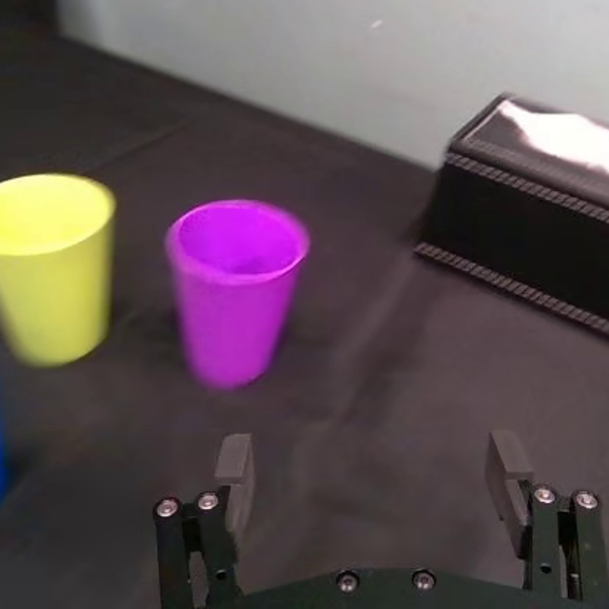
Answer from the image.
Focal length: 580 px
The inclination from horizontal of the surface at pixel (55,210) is 78 deg.
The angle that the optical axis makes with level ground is 41 deg.
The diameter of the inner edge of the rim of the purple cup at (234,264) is 0.059 m.
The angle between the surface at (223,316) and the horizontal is 83 deg.
